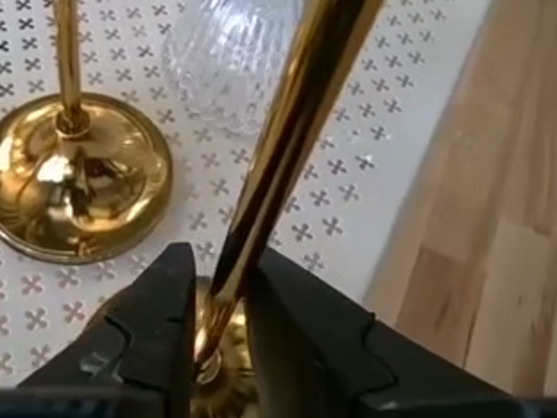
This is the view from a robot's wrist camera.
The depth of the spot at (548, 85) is 52.7 centimetres.
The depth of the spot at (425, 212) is 42.3 centimetres.
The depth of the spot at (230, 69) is 22.7 centimetres.
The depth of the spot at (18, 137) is 18.2 centimetres.
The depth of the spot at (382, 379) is 6.5 centimetres.
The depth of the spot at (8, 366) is 15.5 centimetres.
